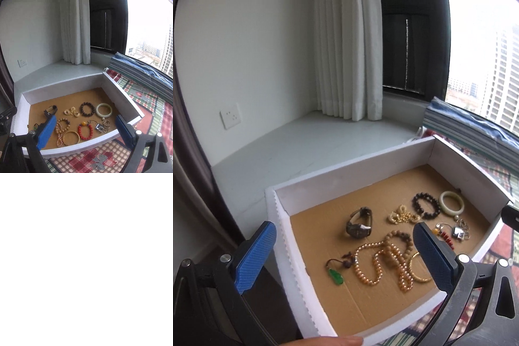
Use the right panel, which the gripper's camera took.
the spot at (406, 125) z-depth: 0.738 meters.
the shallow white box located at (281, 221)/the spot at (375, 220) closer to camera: The shallow white box located at (281, 221).
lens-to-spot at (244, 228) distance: 0.346 meters.
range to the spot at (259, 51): 0.504 meters.
